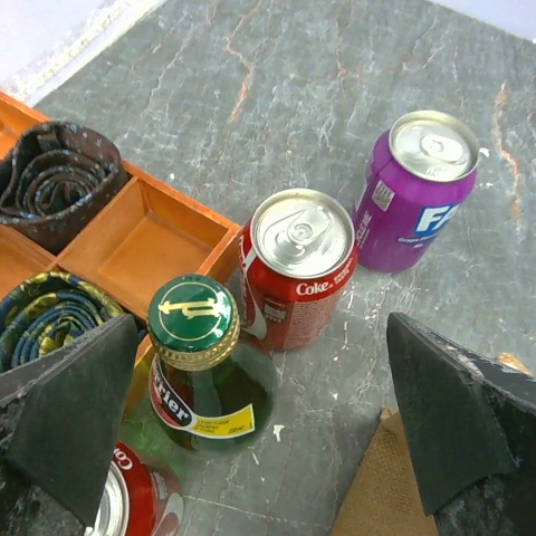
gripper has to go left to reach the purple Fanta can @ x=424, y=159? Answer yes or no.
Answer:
No.
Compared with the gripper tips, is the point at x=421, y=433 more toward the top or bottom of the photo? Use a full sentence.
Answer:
The point at x=421, y=433 is closer to the bottom edge than the gripper tips.
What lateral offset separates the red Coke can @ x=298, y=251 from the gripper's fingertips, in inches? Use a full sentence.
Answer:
Relative to the jaws, the side-to-side position of the red Coke can @ x=298, y=251 is 0.7 in to the right.
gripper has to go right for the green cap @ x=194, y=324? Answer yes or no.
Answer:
No.
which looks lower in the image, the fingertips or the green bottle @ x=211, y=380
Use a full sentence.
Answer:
The green bottle @ x=211, y=380 is lower in the image.
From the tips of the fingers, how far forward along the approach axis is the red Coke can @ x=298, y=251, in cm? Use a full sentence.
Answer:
The forward distance from the fingertips along the gripper's axis to the red Coke can @ x=298, y=251 is 6.7 cm.
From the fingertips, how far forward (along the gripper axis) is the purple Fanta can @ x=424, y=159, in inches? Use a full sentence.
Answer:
The along-axis distance from the fingertips to the purple Fanta can @ x=424, y=159 works out to 5.1 in.
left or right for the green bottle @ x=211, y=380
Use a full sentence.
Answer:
Relative to the end effector, the green bottle @ x=211, y=380 falls on the left.
